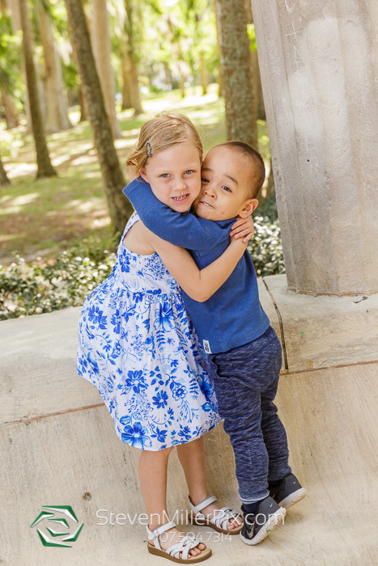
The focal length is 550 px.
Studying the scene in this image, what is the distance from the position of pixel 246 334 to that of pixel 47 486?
123 centimetres

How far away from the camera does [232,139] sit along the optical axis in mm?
5906

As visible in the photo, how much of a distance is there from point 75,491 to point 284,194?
1757 millimetres

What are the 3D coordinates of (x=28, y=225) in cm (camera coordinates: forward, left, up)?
(1058, 306, 110)

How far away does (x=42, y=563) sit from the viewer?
235 centimetres

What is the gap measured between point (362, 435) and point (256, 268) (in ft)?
5.50

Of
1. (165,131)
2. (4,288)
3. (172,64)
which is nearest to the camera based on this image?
(165,131)

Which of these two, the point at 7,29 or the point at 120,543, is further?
the point at 7,29

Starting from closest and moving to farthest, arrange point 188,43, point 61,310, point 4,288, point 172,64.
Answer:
1. point 61,310
2. point 4,288
3. point 188,43
4. point 172,64

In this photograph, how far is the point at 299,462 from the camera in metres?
2.66

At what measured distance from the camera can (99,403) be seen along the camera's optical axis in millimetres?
2609

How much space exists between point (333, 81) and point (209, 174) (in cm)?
91

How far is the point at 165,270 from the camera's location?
2227 millimetres

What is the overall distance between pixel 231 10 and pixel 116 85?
4079cm

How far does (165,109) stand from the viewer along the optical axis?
220 centimetres

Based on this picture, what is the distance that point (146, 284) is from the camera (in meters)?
2.23

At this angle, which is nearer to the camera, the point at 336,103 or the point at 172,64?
the point at 336,103

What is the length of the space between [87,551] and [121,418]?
0.64m

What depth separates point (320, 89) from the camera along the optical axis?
8.33 ft

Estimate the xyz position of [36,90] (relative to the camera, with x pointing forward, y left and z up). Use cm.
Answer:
(1239, 342, 432)

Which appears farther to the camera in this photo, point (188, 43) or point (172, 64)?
point (172, 64)

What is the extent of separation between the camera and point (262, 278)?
129 inches

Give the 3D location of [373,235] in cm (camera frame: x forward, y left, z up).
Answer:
(270, -90, 23)
